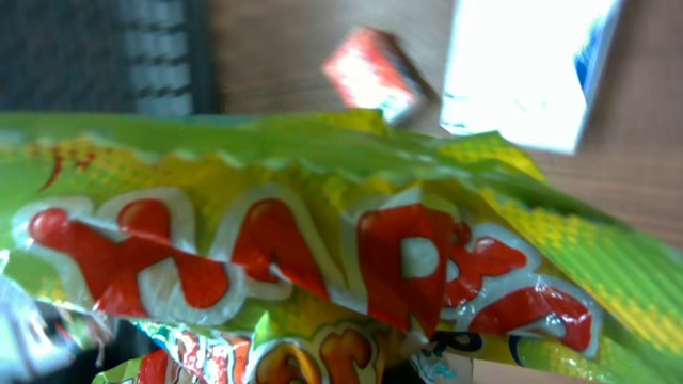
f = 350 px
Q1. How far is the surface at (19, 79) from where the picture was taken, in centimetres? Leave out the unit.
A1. 30.8

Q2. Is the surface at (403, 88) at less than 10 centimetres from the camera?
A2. no

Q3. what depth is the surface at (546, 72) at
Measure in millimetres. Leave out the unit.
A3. 201

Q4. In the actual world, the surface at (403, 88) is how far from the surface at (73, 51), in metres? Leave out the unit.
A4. 0.326

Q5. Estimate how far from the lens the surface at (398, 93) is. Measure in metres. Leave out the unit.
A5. 0.262

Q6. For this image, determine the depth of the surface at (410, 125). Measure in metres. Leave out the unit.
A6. 0.291

